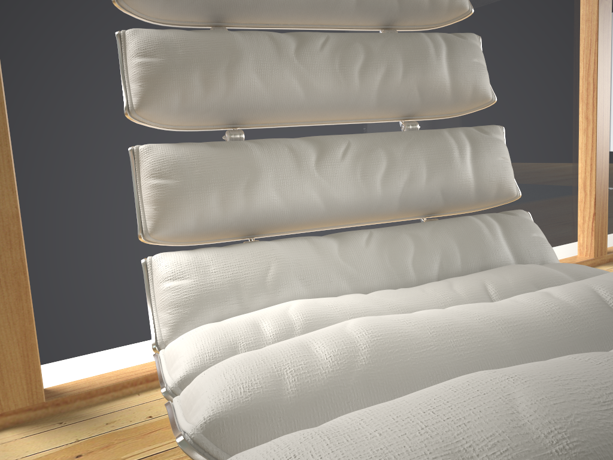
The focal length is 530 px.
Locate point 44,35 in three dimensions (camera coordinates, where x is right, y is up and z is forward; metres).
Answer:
(-0.50, 0.34, 1.01)

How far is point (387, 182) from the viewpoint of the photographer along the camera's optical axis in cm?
72

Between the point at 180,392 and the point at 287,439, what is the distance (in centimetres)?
24

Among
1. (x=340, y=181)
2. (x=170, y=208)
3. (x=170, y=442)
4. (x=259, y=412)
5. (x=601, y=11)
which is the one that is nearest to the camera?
(x=259, y=412)

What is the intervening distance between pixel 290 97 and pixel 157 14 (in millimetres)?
219

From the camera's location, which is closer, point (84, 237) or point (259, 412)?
point (259, 412)

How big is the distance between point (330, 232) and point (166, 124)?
28.8 inches

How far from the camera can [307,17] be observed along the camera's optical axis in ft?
2.64

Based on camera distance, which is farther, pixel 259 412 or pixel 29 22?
pixel 29 22

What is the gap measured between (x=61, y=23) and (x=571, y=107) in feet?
5.22

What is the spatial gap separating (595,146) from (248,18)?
1555 mm

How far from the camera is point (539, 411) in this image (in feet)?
0.72

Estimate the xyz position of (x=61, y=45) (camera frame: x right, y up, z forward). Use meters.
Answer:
(-0.47, 0.33, 1.03)

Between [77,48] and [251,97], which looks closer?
[251,97]

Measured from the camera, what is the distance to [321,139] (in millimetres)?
716

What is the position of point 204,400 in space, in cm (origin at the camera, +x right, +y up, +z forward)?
(-6, -12, 33)

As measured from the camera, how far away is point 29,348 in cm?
103

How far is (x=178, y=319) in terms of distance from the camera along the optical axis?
0.56 metres

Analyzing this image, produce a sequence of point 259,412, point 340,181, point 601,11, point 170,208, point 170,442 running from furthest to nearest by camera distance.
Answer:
point 601,11 > point 170,442 > point 340,181 > point 170,208 > point 259,412

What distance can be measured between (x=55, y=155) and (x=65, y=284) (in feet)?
0.85

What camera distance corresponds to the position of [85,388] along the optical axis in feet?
3.60

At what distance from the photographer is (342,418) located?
0.81 feet

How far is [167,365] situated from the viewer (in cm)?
51
